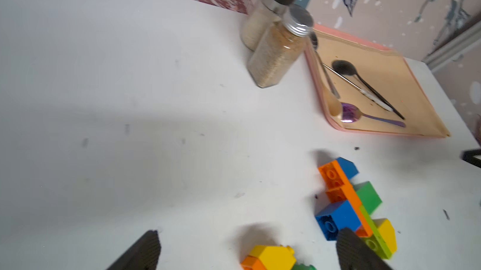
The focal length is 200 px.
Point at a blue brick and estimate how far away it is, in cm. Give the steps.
Location: (336, 217)
Edges: (320, 228), (354, 211)
Span in the image = sqrt((354 - 320)**2 + (228 - 211)**2) = 38 px
Physical span ~ 4.8 cm
Distance from the camera = focal length * physical span / span in the image = 200 * 4.8 / 38 = 25.3 cm
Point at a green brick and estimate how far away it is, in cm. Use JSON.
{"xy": [368, 195], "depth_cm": 28.5}
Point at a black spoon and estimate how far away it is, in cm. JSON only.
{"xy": [344, 67], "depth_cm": 43.6}
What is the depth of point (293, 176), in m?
0.28
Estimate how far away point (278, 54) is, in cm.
27.8
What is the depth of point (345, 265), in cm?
8.7
